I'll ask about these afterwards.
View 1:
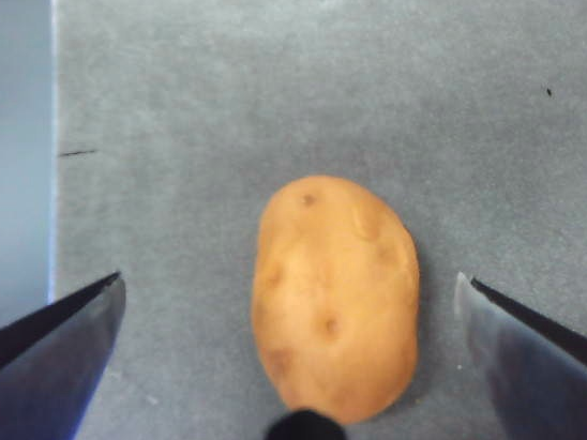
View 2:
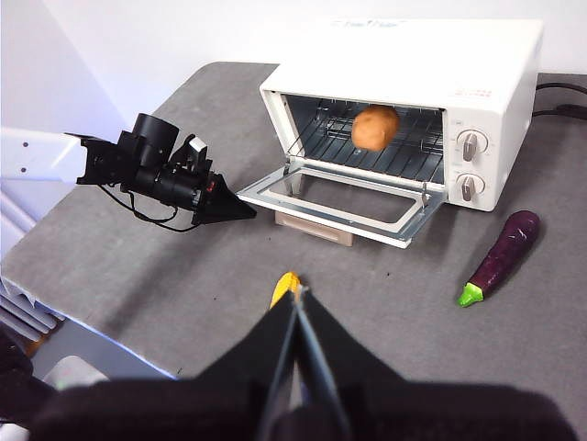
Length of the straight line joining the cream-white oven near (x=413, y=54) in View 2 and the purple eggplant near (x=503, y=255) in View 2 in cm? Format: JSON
{"value_cm": 30.2}
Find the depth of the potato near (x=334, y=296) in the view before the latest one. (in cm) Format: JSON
{"value_cm": 15.3}
